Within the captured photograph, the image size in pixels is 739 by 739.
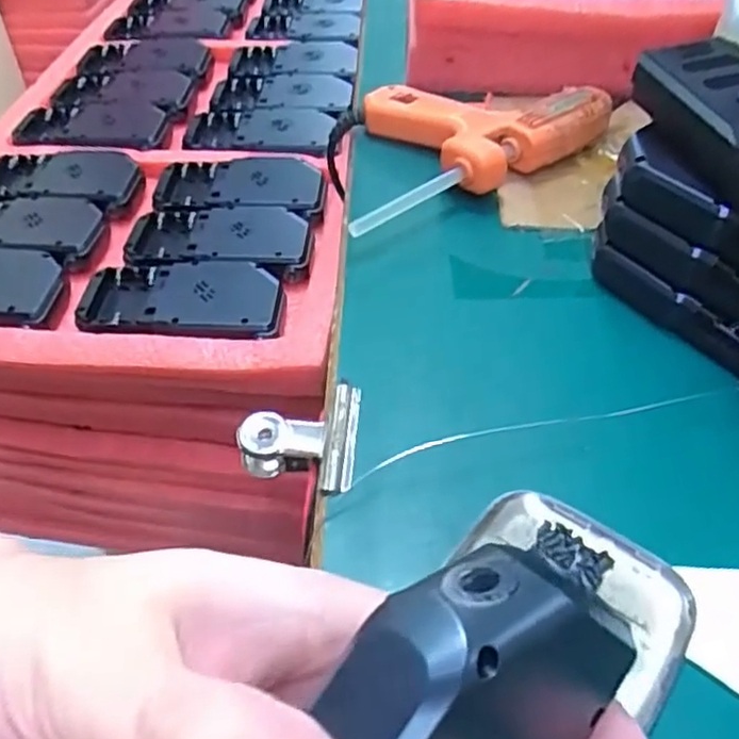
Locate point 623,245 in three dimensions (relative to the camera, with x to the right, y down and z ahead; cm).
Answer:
(11.3, -5.5, 32.5)

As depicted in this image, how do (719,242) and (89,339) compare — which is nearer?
(719,242)

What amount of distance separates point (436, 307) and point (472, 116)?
13.0cm

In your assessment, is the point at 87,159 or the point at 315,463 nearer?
the point at 315,463

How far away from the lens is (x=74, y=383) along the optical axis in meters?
0.44

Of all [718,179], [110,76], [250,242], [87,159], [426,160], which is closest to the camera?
[718,179]

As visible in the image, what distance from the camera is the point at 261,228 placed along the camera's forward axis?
471mm

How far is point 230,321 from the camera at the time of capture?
0.41 m

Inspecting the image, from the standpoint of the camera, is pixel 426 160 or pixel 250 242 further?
pixel 250 242

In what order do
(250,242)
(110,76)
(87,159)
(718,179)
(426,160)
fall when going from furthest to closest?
(110,76) → (87,159) → (250,242) → (426,160) → (718,179)

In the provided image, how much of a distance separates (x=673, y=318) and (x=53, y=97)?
0.53 m

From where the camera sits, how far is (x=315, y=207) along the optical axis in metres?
0.49

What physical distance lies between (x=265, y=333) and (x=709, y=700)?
0.27 metres

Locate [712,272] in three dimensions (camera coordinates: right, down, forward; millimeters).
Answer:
(141, -40, 299)

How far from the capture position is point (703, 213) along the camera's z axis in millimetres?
288

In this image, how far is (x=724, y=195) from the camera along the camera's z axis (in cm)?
28.0

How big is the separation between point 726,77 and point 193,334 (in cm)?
28.4

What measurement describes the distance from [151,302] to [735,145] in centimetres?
30.8

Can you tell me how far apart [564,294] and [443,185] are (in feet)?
0.29

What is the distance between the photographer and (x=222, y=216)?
483 mm

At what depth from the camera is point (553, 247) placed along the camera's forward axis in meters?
0.37

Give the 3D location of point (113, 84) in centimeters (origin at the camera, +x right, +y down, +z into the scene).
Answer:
(-21.8, -24.2, 62.5)

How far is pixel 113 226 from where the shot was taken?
497 mm
